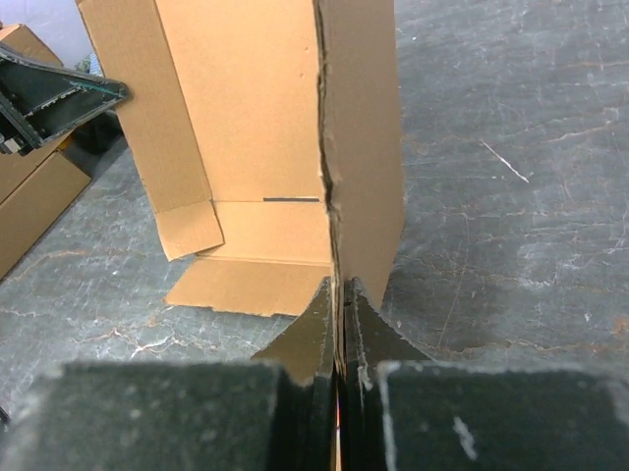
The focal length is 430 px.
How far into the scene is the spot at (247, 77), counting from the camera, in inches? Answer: It's about 13.6 in away.
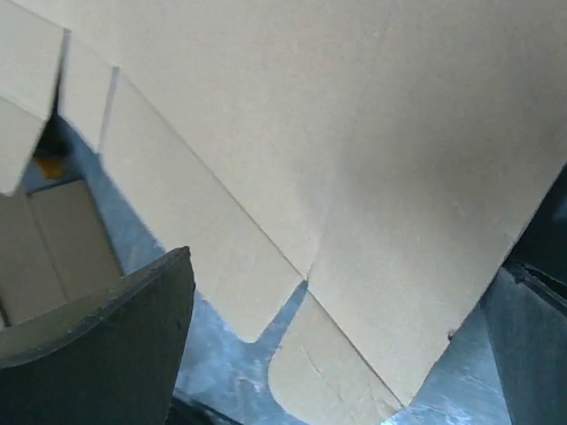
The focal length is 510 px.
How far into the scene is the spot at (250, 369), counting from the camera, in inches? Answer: It's about 14.1 in away.
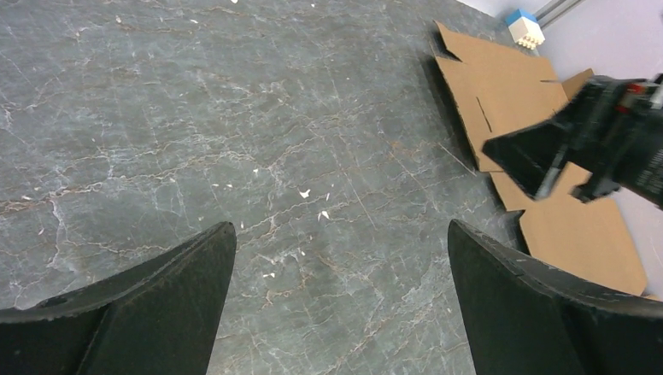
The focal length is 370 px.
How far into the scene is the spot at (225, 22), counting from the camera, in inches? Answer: It's about 13.4 in away.
